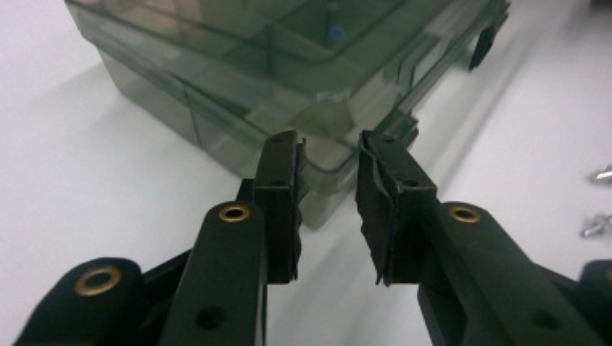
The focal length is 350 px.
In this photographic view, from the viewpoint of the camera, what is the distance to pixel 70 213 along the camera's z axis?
13.7 cm

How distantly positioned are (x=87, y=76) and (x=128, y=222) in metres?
0.10

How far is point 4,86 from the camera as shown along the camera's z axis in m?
0.17

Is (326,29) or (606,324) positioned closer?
(606,324)

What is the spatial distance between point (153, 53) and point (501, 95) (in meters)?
0.18

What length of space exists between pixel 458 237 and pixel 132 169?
135 mm

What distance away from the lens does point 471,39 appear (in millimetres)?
171

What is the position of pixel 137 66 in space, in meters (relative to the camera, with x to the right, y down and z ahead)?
(-0.063, -0.040, 0.131)

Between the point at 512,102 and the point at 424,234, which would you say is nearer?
the point at 424,234

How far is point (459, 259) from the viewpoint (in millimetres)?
62

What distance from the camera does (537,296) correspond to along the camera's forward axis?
5.3 cm

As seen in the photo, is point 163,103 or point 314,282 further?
point 163,103

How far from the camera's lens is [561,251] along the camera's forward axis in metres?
0.14

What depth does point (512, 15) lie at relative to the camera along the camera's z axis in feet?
0.86

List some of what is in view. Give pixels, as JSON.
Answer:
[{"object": "box", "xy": [285, 71]}]

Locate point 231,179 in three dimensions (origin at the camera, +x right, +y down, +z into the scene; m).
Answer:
(-0.032, 0.003, 0.152)

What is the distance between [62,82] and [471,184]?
0.690 feet

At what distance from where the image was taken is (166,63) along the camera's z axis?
120 millimetres
